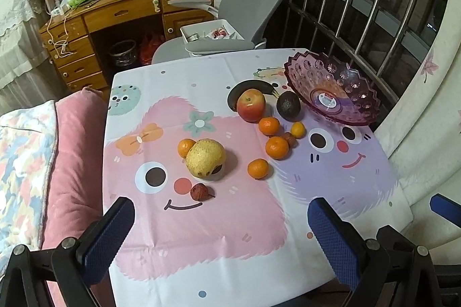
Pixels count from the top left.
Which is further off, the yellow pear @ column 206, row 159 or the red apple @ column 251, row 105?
red apple
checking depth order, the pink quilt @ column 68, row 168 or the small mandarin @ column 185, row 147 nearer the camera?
small mandarin
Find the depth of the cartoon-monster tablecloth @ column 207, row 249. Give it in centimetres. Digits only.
31.2
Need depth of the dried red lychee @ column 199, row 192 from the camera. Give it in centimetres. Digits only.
34.2
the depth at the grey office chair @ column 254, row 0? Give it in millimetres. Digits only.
683
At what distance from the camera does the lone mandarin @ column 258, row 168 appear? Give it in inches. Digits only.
14.3
